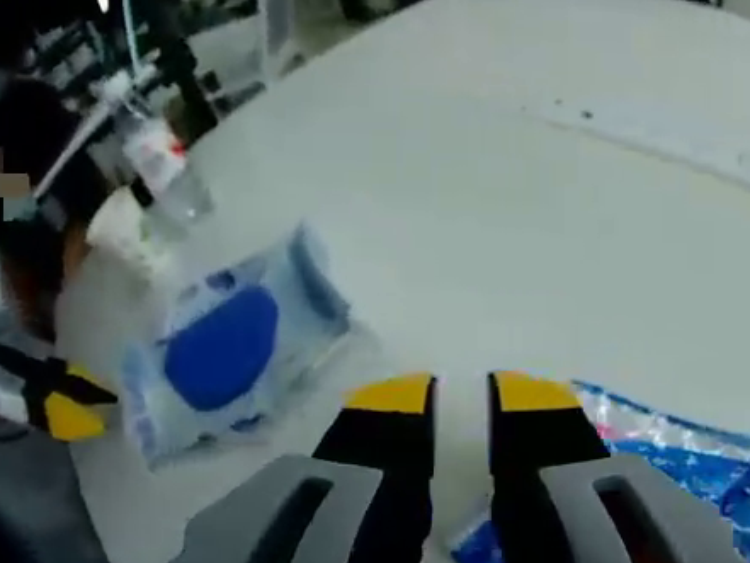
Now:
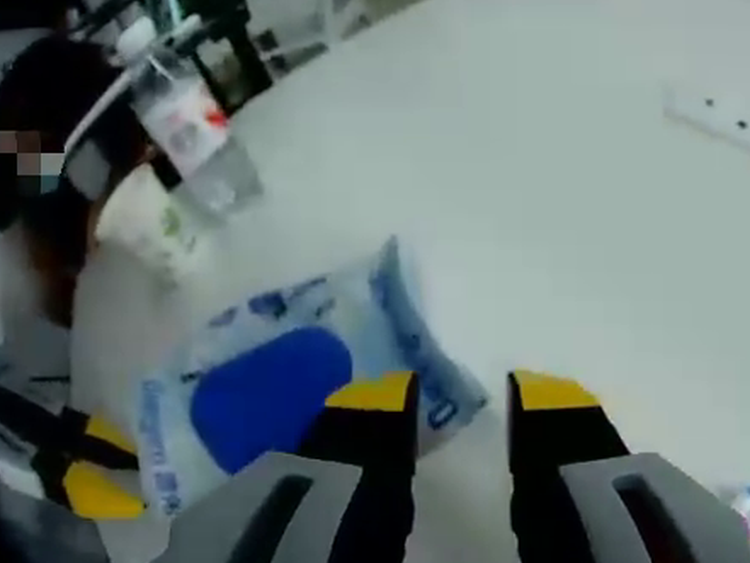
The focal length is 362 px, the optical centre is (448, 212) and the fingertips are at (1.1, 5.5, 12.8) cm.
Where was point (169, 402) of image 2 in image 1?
[146, 365]
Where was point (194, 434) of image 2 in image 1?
[168, 386]
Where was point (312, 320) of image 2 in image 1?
[252, 284]
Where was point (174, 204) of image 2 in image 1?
[147, 218]
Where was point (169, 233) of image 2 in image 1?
[144, 240]
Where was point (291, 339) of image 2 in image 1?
[238, 300]
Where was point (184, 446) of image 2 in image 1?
[160, 396]
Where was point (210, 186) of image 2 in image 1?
[175, 203]
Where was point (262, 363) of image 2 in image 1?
[218, 323]
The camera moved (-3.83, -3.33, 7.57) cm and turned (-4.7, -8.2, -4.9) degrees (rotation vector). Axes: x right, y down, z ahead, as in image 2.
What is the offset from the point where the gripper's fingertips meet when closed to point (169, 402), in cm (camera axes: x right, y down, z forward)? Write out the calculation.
Same point in image 1: (146, 365)
Lens distortion: too large to triangulate
Estimated depth ≈ 14.6 cm
Right of the camera ≈ -16.9 cm
Down from the camera ≈ 11.5 cm
From the fingertips = (right, down, depth) - fingertips = (-16.9, 11.5, 14.6) - (1.1, 5.5, 12.8) = (-18.0, 6.0, 1.8) cm
Between the fingers? no
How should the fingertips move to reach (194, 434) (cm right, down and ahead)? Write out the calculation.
Same point in image 1: (168, 386)
Lens distortion: too large to triangulate
Estimated depth ≈ 13.8 cm
Right of the camera ≈ -14.5 cm
Down from the camera ≈ 12.7 cm
From the fingertips = (right, down, depth) - fingertips = (-14.5, 12.7, 13.8) - (1.1, 5.5, 12.8) = (-15.6, 7.2, 1.0) cm
Between the fingers? no
